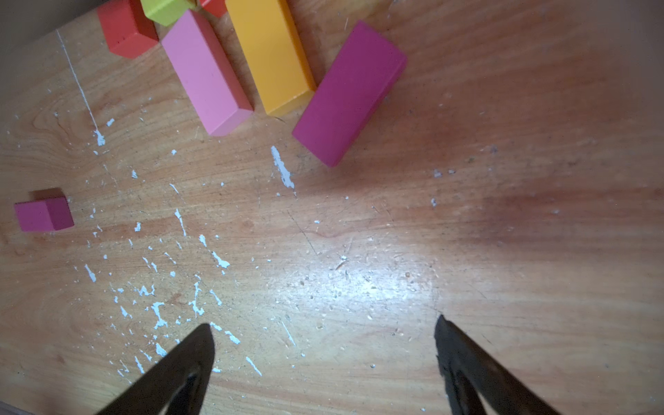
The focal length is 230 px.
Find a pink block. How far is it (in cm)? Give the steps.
Pixel: (192, 46)
Edge pixels: (182, 84), (228, 61)
Size in pixels = sqrt((228 - 182)^2 + (84 - 61)^2) = 51 px
True size ≈ 3.2 cm
Distance = focal length * true size / size in pixels = 230 * 3.2 / 51 = 14.4 cm
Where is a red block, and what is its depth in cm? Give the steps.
Pixel: (130, 33)
Edge pixels: (104, 34), (149, 19)
Size in pixels = sqrt((149 - 104)^2 + (34 - 19)^2) = 47 px
True size ≈ 3.3 cm
Distance = focal length * true size / size in pixels = 230 * 3.3 / 47 = 16.1 cm
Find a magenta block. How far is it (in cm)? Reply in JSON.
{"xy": [52, 219], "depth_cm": 22.5}
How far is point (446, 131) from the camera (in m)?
0.119
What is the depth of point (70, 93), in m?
0.204
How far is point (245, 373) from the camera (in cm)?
20.2
